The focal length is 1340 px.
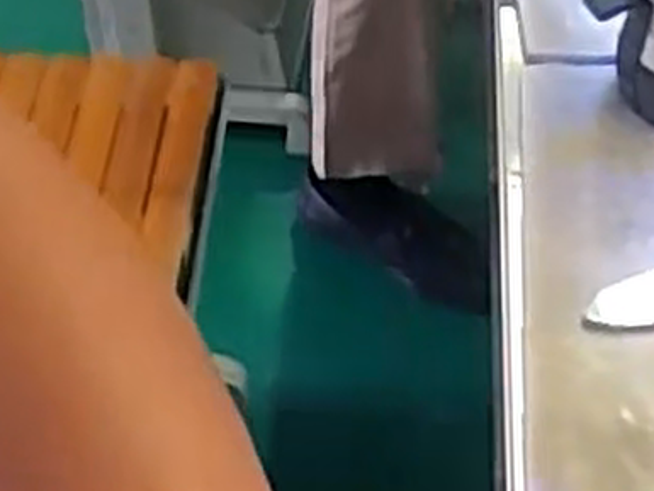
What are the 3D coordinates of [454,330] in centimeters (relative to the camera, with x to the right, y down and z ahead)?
(14.3, 9.4, 151.9)

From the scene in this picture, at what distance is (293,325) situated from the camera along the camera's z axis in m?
1.608

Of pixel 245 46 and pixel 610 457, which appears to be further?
pixel 245 46

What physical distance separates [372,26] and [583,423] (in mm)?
917

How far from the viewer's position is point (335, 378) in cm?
157.9

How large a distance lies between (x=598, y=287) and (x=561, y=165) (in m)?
0.088

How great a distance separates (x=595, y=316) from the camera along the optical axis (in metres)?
0.562

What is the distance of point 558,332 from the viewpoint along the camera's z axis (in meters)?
0.558

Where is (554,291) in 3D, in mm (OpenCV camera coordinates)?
(95, 19, 566)

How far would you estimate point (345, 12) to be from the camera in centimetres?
133.7

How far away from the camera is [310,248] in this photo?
62.17 inches

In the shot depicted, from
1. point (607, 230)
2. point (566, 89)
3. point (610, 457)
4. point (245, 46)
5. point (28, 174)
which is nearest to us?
point (28, 174)

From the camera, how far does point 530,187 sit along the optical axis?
625 millimetres

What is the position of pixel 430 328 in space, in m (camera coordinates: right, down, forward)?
(0.117, 0.093, 1.532)

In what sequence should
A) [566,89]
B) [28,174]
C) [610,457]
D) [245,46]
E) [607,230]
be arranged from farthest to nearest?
[245,46]
[566,89]
[607,230]
[610,457]
[28,174]

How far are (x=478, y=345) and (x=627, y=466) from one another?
3.245 feet

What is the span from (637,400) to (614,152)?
144 millimetres

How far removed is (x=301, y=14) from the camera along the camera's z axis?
158.8 cm

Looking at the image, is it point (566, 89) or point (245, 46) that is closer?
point (566, 89)

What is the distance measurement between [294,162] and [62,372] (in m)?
1.289

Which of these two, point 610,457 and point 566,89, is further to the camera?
point 566,89

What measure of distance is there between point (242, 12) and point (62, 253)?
50.34 inches

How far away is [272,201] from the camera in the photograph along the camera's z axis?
5.237ft
